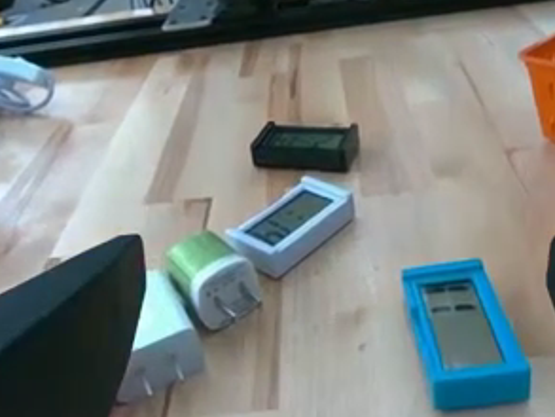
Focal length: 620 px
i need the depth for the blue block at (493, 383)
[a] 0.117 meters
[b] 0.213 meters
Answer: b
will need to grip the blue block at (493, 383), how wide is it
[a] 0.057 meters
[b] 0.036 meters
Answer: b
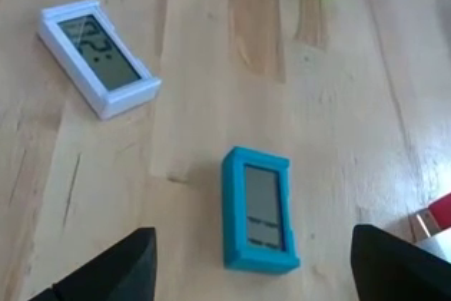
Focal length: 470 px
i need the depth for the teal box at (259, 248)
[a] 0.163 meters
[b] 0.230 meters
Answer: b
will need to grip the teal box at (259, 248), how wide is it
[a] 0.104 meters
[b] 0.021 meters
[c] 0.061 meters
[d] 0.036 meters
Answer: d
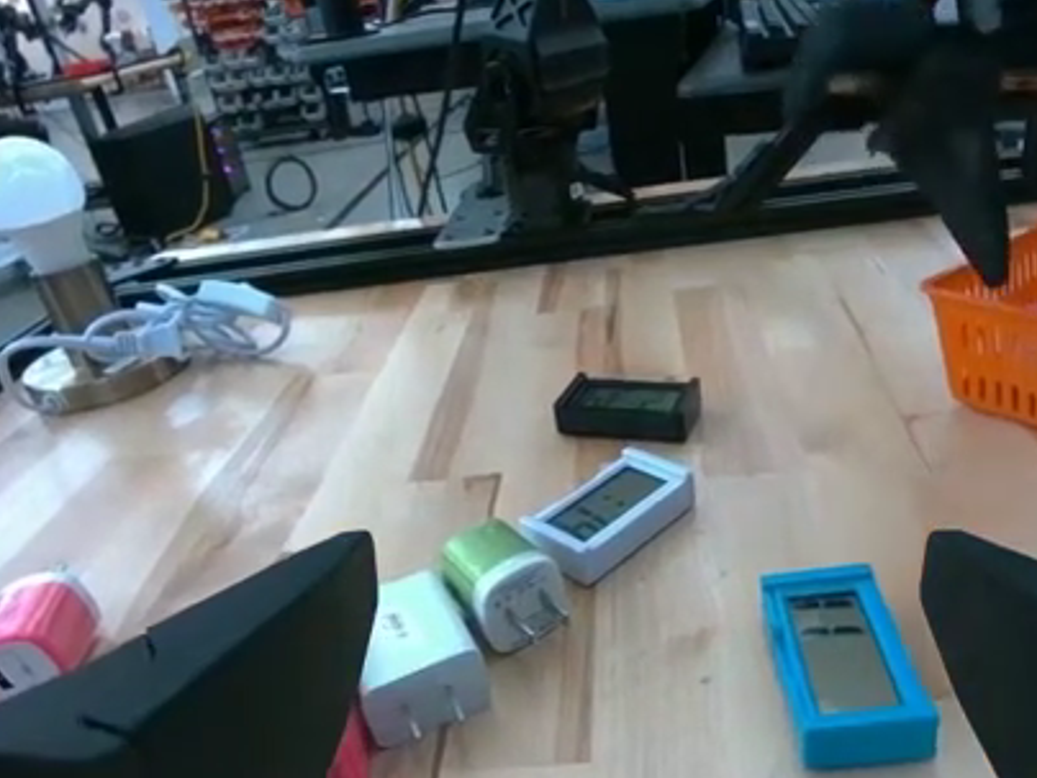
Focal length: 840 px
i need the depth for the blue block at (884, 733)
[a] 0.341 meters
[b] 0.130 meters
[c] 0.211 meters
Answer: c
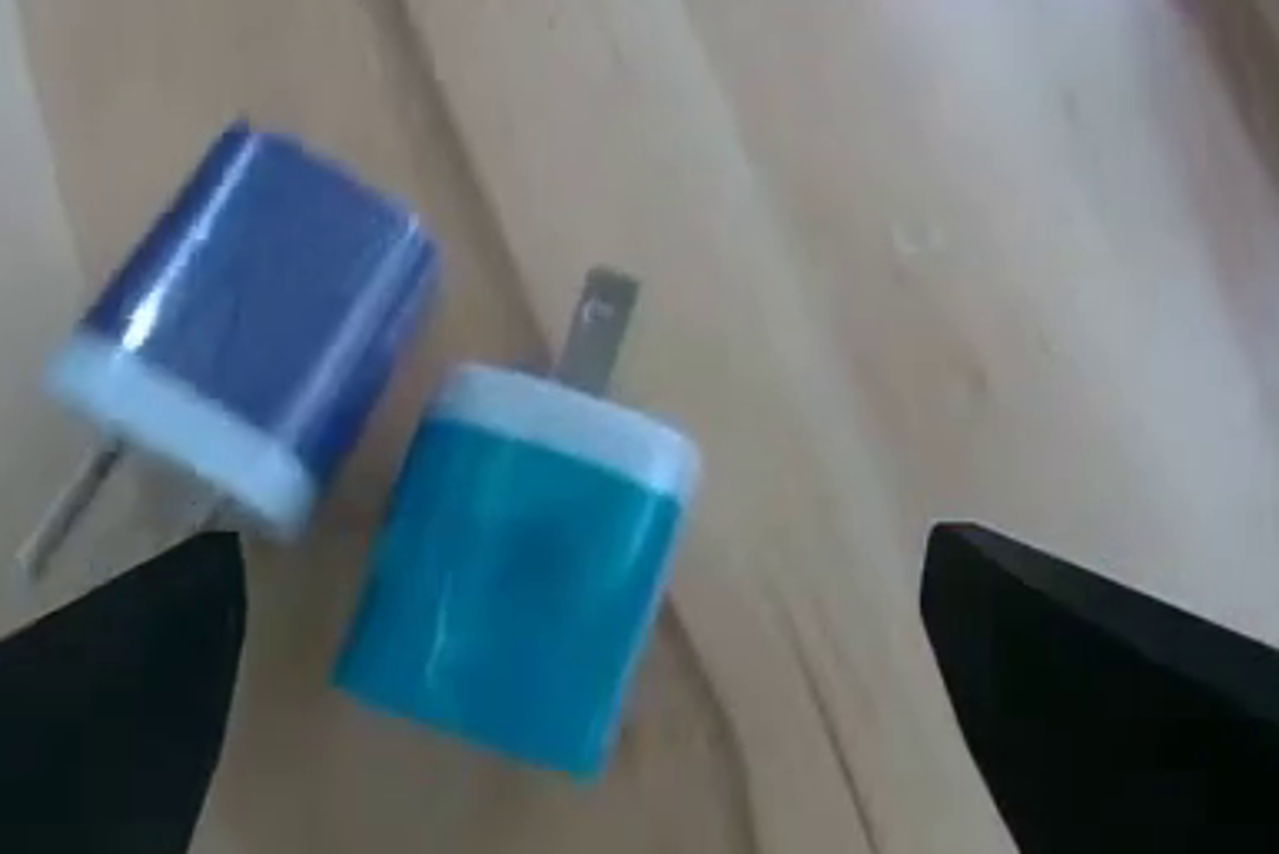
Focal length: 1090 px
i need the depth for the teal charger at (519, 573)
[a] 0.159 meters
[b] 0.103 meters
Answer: b
